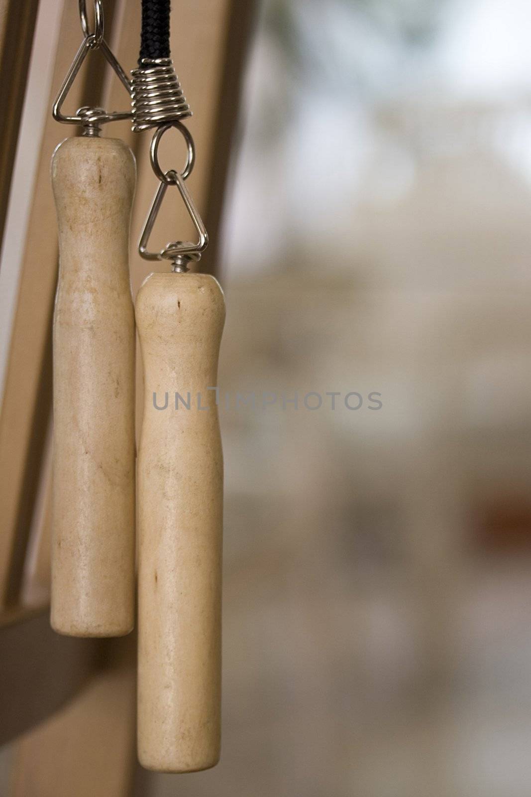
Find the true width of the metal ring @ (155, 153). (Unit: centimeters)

1.2 centimeters

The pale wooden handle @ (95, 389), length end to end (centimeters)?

12.4 centimeters

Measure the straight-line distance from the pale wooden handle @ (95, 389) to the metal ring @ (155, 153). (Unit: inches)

2.5 inches

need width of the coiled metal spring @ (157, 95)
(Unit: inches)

0.7 inches

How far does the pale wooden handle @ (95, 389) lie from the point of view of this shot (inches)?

12.8 inches

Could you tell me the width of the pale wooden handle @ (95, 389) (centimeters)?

1.9 centimeters

